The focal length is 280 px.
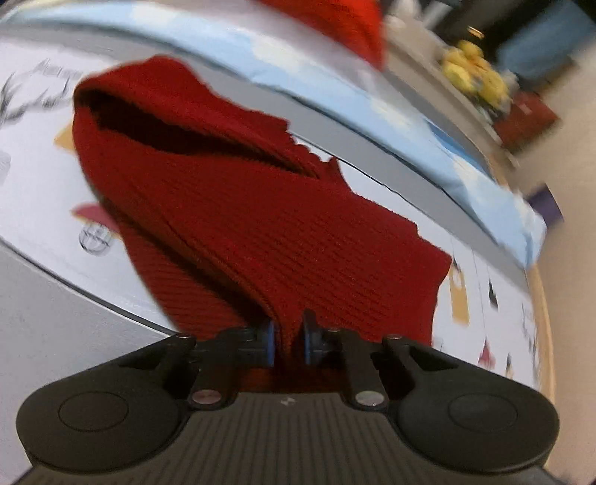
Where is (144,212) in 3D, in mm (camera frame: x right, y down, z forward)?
(-112, -28, 191)

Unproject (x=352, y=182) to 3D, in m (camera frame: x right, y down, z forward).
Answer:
(0.099, -0.106, 0.425)

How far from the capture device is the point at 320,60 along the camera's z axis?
515mm

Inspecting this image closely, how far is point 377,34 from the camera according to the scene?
18.63 inches

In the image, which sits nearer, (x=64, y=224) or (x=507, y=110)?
(x=64, y=224)

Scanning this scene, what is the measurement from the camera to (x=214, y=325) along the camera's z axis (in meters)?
0.19

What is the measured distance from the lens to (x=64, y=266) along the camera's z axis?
0.624 feet

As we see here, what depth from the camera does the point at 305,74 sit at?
1.607 ft

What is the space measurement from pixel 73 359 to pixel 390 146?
606mm

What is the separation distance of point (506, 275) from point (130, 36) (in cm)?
107.6

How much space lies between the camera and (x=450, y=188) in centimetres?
57.1

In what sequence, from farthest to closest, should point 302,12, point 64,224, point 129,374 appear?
point 302,12 > point 64,224 > point 129,374

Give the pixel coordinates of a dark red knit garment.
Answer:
[261, 224]

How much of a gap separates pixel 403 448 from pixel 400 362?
36 mm

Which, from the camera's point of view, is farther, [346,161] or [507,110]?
[507,110]

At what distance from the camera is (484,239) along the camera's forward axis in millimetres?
611

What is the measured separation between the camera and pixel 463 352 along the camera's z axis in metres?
0.39

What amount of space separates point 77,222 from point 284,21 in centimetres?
55.8
